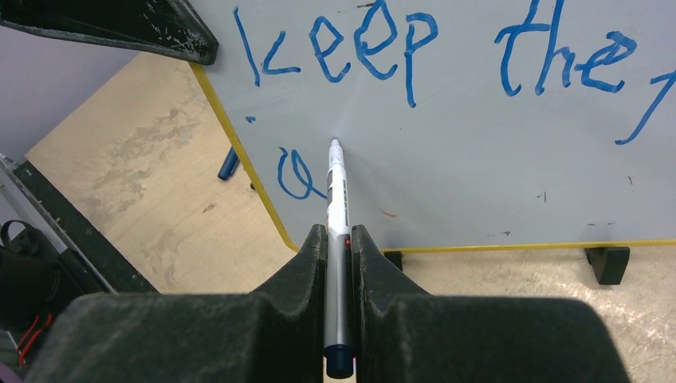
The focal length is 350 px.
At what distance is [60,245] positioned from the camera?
38.9 centimetres

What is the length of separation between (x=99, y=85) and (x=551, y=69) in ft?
2.16

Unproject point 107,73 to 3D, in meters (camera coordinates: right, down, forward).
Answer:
(-0.391, -0.203, 0.563)

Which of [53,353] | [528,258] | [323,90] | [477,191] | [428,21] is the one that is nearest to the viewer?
[53,353]

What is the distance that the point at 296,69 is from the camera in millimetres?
176

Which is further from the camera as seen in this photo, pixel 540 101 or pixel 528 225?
pixel 528 225

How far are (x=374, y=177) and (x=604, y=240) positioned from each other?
158mm

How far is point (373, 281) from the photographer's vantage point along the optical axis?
8.9 cm

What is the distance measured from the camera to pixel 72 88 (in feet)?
1.77

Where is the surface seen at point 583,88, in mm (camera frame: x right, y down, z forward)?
(112, -51, 160)

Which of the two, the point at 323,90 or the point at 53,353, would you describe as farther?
the point at 323,90

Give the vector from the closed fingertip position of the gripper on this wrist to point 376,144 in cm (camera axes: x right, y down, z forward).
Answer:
(2.0, -5.7, 5.2)

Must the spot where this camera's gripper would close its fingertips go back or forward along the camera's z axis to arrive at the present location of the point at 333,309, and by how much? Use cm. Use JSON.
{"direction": "back", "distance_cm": 4.7}

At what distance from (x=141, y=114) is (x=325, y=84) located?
1.327 feet

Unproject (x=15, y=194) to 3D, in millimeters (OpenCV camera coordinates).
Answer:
(-436, -3, 453)

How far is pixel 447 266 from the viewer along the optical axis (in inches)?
10.87

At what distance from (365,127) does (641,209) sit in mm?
171

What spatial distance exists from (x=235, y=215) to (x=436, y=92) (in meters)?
0.25

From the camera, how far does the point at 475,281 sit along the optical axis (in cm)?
26.6

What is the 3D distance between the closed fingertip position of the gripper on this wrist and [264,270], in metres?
0.18

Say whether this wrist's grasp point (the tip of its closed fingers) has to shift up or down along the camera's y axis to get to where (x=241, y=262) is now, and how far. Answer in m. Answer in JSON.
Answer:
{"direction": "down", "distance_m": 0.036}

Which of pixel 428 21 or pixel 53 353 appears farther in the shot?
pixel 428 21

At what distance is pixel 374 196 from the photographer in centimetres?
23.0

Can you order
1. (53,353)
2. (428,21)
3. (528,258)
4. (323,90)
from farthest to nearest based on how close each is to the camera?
(528,258)
(323,90)
(428,21)
(53,353)

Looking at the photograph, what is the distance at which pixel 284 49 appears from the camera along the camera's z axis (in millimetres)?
170

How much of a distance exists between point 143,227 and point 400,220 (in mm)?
292

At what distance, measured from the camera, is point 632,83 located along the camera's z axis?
0.15 m
